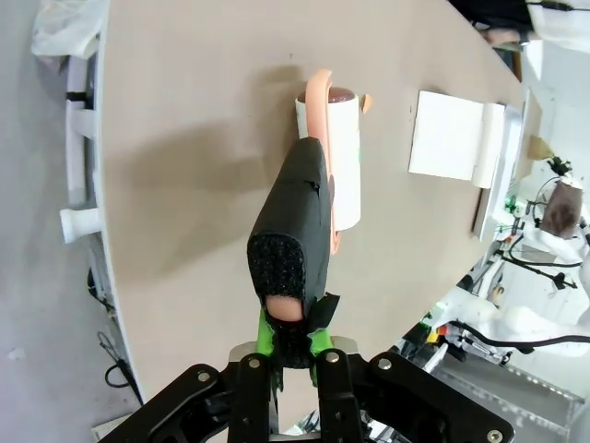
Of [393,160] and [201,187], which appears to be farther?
[393,160]

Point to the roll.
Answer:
(344, 170)

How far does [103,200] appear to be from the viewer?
0.160 metres

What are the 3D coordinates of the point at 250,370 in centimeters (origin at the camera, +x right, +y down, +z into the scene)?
(-1.7, 4.3, 10.1)

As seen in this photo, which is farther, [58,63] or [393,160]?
[58,63]

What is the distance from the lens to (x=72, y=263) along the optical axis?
34.27 inches

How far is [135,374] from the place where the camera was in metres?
0.212

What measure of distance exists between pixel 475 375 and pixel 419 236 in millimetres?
4179

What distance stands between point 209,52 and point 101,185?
9.9 centimetres

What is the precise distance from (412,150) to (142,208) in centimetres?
32.1

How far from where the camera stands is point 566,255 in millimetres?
1644

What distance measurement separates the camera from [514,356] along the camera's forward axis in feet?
12.177

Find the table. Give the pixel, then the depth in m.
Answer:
(184, 138), 0.182 m

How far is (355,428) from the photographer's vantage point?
76 mm

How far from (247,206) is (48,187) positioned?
2.856 feet

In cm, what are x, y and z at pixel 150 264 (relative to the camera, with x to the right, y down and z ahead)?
(-9.5, 1.7, 19.5)

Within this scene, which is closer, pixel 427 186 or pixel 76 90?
pixel 427 186

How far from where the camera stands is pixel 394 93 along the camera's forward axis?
0.319 m

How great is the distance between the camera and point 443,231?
0.591 metres
